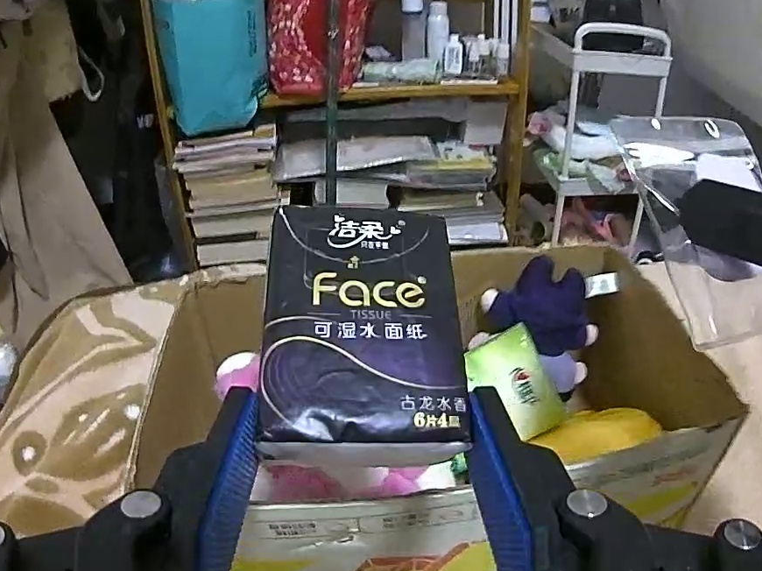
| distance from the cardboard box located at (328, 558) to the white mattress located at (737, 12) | 94.2 cm |
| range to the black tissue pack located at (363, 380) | 11.2 cm |
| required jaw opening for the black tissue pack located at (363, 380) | 4.4 cm |
